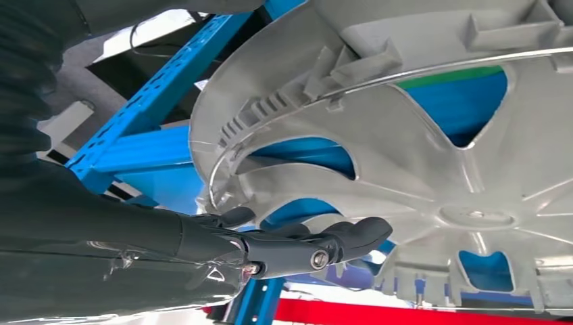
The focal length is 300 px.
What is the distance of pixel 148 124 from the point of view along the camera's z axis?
0.342 metres

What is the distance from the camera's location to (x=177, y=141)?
0.858ft

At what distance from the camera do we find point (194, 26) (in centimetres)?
65.9

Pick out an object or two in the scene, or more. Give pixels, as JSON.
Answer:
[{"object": "wheel cover", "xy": [419, 135]}]

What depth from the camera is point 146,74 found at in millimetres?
776
